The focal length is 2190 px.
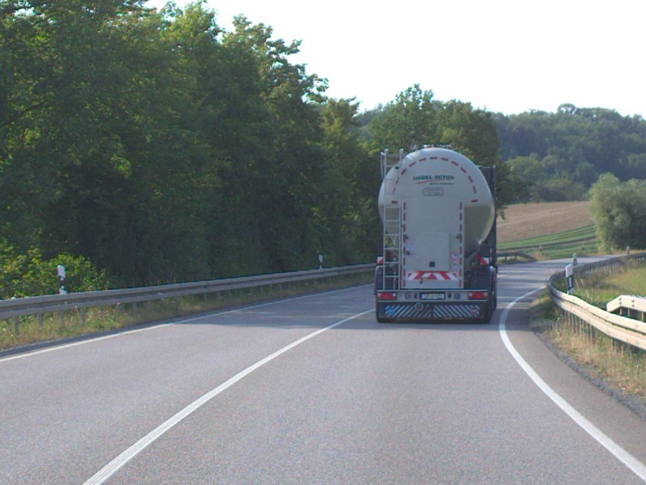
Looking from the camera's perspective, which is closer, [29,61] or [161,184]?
[29,61]

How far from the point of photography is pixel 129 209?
64741mm

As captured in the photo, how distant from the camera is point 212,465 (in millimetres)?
14966

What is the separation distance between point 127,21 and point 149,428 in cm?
4997

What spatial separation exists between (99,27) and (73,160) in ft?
11.4

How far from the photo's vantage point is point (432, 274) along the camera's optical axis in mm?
46373

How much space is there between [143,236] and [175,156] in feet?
10.9

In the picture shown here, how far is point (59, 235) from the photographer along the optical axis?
5440 cm

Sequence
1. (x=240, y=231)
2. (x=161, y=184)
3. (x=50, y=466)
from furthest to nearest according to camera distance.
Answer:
(x=240, y=231)
(x=161, y=184)
(x=50, y=466)

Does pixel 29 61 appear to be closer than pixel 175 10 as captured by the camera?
Yes

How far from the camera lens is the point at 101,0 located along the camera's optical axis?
59.1m

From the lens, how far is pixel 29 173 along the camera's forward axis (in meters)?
54.8

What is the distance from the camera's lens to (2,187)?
182ft

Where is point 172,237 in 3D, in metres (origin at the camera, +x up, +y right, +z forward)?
(0.16, -4.58, 66.29)

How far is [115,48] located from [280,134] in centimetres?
2158

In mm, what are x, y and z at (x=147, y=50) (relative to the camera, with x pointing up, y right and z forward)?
(5465, -5034, 63087)

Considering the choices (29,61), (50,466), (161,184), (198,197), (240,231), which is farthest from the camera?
(240,231)

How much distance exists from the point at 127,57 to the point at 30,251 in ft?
32.7

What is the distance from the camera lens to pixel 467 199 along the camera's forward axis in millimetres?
46503

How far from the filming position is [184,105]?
227 ft

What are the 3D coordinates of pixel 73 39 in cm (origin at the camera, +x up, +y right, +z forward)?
(511, -633, 5553)

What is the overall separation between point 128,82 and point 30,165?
6.64 m
